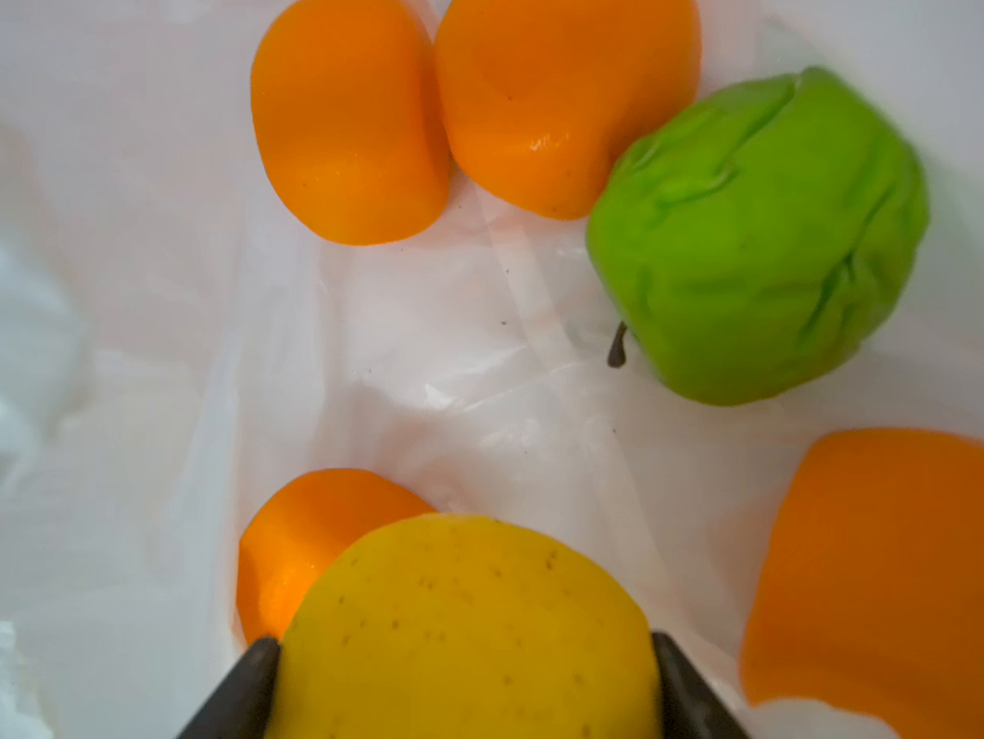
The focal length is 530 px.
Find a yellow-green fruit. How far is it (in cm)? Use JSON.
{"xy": [464, 736], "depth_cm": 7.0}
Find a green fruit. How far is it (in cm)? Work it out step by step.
Location: (761, 214)
Edge pixels: (689, 108), (846, 359)
Size in pixels = √((846 − 689)² + (359 − 108)²) = 296 px
Physical size ≈ 6.2 cm
Distance from the camera = focal length × physical size ÷ size in pixels = 530 × 6.2 ÷ 296 = 11.1 cm
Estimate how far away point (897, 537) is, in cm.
9.7
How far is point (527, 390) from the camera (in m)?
0.18
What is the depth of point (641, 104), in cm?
13.4
